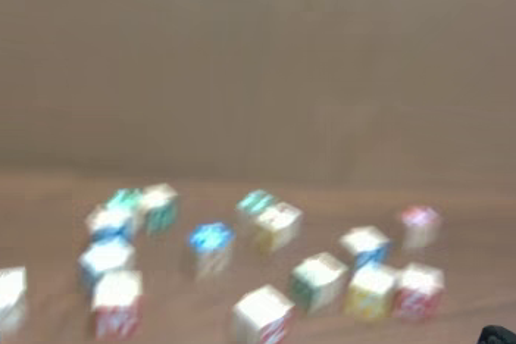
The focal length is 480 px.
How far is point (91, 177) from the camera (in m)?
0.618
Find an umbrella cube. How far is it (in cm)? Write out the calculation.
Position in the image: (116, 297)
Endpoints: (91, 305), (140, 305)
Span in the image = 140 − 91 = 49 px
Actual span ≈ 3.5 cm
Depth = focal length × actual span / span in the image = 480 × 3.5 / 49 = 34.3 cm
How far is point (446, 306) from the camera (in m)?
0.442
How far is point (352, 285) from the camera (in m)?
0.414
